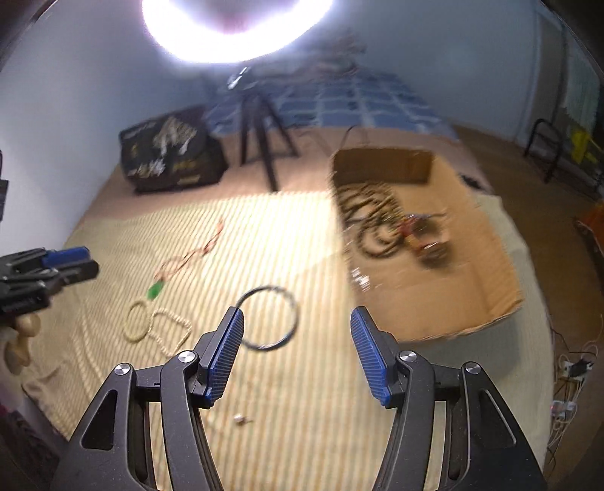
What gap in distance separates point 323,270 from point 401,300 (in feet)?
0.304

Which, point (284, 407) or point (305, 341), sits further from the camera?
point (305, 341)

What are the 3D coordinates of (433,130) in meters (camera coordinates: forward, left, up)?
(0.491, -0.373, 0.327)

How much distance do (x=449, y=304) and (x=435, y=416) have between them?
4.70 inches

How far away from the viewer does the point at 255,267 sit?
0.903 feet

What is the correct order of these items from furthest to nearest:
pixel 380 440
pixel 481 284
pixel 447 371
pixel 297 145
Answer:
pixel 297 145
pixel 481 284
pixel 380 440
pixel 447 371

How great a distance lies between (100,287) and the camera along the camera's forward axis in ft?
0.929

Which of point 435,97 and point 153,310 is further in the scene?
point 435,97

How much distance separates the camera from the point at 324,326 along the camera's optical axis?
223 mm

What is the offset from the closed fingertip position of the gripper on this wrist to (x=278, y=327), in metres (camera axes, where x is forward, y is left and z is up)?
(0.098, 0.020, -0.041)

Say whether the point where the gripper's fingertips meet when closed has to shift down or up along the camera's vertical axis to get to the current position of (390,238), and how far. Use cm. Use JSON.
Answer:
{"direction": "up", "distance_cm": 5.2}

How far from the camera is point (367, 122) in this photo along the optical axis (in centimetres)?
52.8

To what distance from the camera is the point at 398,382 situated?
0.065 meters

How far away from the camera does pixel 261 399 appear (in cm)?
18.5

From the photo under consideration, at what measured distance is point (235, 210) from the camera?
34.0 centimetres

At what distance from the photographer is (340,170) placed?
12.69 inches

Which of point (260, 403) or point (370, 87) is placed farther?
point (370, 87)

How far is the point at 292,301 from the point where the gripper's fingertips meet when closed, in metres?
0.115

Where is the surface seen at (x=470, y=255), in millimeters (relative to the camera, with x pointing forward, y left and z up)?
(232, -217, -6)

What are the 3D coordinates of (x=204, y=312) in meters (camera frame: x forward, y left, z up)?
(0.245, 0.107, -0.070)

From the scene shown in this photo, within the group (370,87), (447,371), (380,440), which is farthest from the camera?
(370,87)

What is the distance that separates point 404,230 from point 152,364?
13.30 inches

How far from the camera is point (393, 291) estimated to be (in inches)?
8.96

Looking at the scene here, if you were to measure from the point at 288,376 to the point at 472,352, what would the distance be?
195 millimetres

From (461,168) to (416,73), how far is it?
4.161ft

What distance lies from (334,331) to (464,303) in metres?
0.150

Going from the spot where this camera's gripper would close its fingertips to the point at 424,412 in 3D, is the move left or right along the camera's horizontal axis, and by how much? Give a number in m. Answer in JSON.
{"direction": "right", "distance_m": 0.035}
